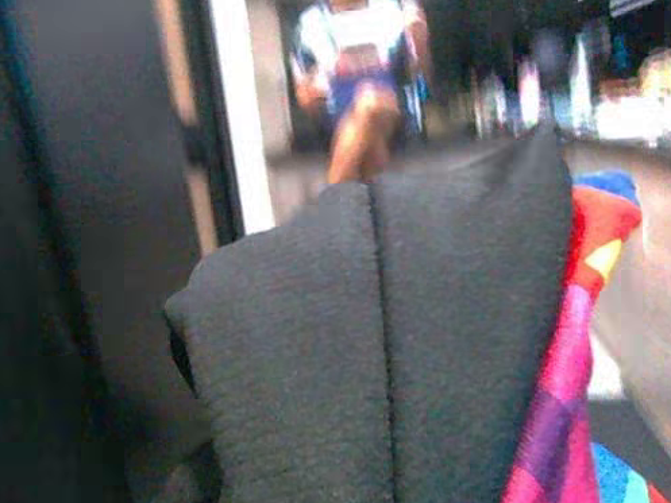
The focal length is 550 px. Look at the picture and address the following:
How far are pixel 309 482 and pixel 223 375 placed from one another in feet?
0.05

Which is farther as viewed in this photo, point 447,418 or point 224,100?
point 224,100

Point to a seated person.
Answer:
(358, 73)

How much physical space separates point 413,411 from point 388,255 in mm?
20

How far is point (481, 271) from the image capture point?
0.240 feet

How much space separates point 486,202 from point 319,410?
1.48 inches

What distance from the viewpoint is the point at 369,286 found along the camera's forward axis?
7.2 centimetres

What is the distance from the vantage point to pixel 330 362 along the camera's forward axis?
0.220 ft

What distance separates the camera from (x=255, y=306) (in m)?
0.07

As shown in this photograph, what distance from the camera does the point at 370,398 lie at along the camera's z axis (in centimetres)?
6.7

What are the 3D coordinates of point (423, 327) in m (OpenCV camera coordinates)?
(0.011, 0.010, 0.071)

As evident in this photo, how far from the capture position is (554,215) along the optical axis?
0.07m

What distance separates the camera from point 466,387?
67mm

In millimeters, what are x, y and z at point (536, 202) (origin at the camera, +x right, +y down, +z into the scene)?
(27, -7, 76)

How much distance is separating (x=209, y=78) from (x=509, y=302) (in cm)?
82.4

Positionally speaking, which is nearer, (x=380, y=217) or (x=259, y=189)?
(x=380, y=217)

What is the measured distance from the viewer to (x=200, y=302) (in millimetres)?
73

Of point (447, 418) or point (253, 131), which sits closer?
point (447, 418)
